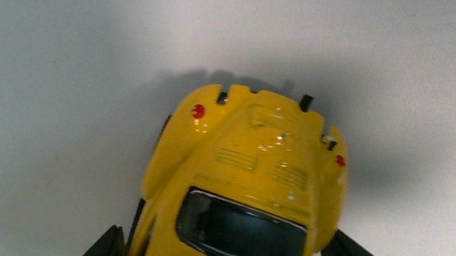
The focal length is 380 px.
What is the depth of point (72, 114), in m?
0.106
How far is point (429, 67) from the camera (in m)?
0.091
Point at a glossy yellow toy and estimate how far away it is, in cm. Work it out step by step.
Pixel: (244, 230)
Edge pixels: (139, 217), (316, 251)
Span in pixels = √((316 − 139)² + (251 − 217)²) = 180 px
Actual span ≈ 3.9 cm
Distance from the camera = focal length × actual span ÷ span in pixels = 380 × 3.9 ÷ 180 = 8.2 cm
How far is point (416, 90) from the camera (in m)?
0.093
